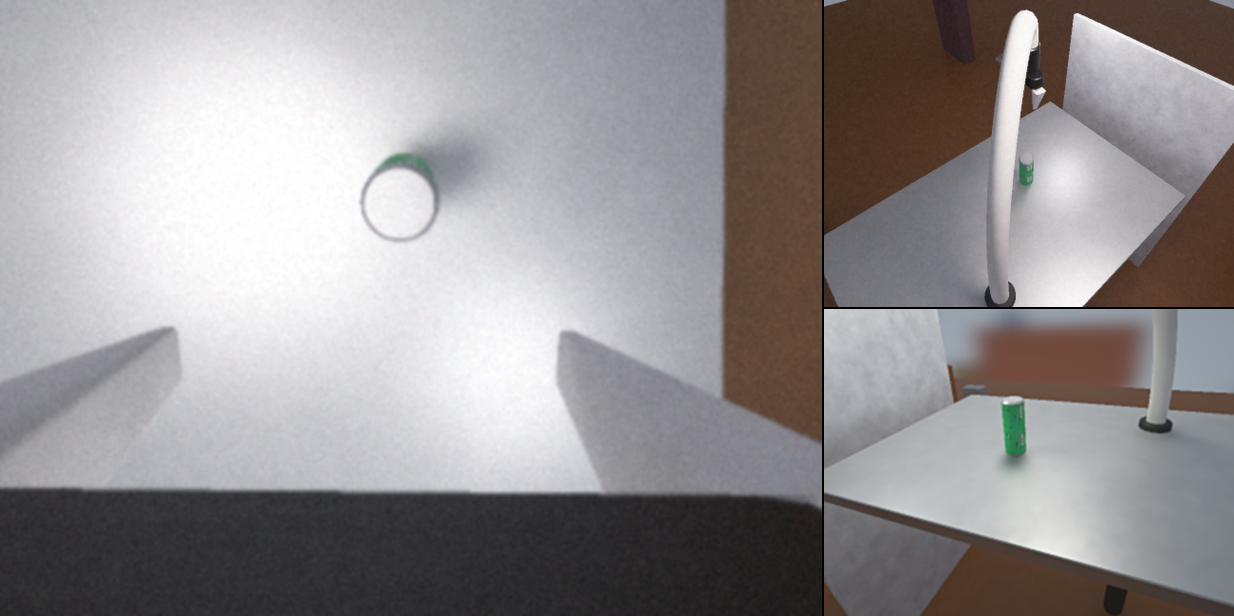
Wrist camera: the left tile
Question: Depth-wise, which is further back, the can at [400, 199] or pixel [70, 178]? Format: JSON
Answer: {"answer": "pixel [70, 178]"}

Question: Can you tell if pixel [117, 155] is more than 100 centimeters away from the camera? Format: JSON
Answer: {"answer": false}

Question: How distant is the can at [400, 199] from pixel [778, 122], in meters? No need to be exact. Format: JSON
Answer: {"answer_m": 1.35}

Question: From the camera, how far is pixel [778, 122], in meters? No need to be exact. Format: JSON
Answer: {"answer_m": 1.34}

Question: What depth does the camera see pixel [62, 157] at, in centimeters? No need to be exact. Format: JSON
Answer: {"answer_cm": 50}

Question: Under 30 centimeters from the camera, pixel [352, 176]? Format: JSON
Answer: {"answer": false}

